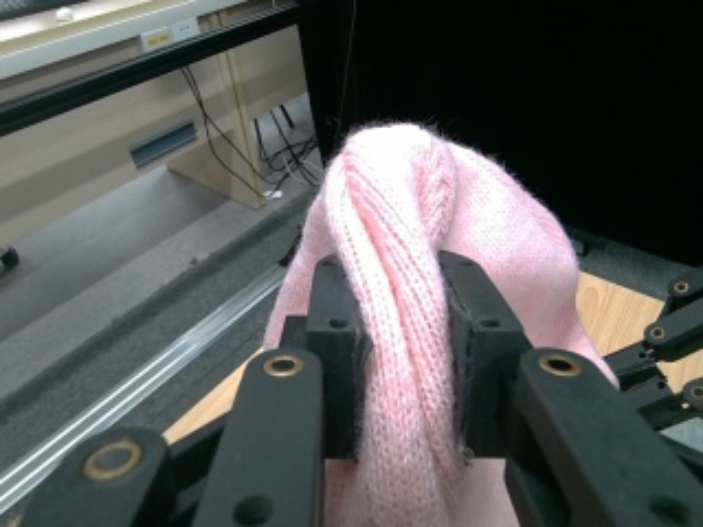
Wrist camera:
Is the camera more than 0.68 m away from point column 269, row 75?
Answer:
Yes
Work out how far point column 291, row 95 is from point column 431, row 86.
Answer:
0.57 m
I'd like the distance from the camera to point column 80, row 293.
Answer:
1.44 m
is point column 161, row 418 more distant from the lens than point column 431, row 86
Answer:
No
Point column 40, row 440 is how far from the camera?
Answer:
1.08 m
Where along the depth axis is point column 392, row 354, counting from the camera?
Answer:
0.08 m
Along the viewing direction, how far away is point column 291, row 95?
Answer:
1.70 m
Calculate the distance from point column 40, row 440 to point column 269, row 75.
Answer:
1.23 m
